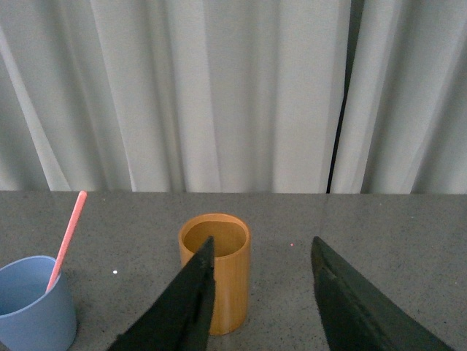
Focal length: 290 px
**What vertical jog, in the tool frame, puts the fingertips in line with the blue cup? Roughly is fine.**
Moving 19 centimeters down aligns it.

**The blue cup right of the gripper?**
no

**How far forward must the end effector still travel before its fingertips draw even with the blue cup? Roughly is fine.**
10 centimeters or so.

